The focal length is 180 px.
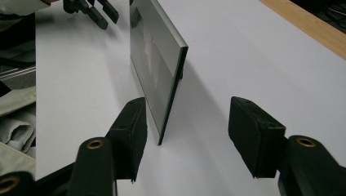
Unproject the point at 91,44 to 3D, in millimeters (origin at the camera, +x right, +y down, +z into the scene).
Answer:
(-165, -107, 356)

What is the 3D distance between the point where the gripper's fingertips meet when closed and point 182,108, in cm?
15.9

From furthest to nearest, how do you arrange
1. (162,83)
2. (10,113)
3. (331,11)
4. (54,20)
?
(331,11)
(54,20)
(10,113)
(162,83)

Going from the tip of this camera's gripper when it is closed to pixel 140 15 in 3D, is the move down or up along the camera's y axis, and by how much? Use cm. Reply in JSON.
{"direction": "up", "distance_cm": 10.2}

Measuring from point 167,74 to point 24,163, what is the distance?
0.979 feet

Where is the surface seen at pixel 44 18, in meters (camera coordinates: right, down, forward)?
(-0.296, -0.183, 0.406)

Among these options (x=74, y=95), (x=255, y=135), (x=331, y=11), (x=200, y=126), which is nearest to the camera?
(x=255, y=135)

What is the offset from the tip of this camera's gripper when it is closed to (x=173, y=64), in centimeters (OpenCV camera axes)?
(-0.8, -3.2, 2.4)

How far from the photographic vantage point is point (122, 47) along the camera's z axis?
13.67 inches

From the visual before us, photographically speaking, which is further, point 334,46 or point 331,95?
point 334,46

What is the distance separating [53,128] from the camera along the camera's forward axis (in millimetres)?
260

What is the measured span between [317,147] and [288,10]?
1.559ft

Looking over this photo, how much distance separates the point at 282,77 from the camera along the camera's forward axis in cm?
29.6

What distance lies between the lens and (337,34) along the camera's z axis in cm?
37.1

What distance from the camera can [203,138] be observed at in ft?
0.80

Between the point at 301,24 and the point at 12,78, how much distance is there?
1.64 metres

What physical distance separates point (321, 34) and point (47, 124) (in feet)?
1.77

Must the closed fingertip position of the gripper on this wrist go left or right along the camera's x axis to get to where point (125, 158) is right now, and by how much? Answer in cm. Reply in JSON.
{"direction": "left", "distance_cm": 2.8}

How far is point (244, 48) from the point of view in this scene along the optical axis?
335 millimetres

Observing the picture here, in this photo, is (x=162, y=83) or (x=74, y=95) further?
(x=74, y=95)

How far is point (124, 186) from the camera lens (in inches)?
8.46

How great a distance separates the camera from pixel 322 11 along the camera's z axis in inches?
61.83

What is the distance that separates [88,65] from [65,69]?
41 mm

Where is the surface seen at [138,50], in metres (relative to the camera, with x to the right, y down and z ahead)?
(-0.048, -0.067, 0.248)

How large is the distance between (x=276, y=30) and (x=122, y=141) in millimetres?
403

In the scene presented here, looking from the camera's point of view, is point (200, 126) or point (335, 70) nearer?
point (200, 126)

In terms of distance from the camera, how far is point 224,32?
36.1 centimetres
